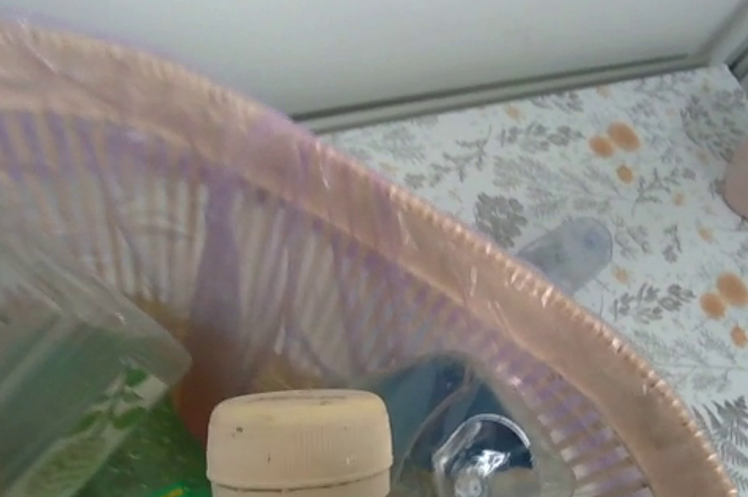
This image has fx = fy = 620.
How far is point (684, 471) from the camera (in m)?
0.14
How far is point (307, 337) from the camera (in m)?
0.19
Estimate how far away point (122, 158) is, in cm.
15.6
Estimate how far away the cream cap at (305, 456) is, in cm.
10.4
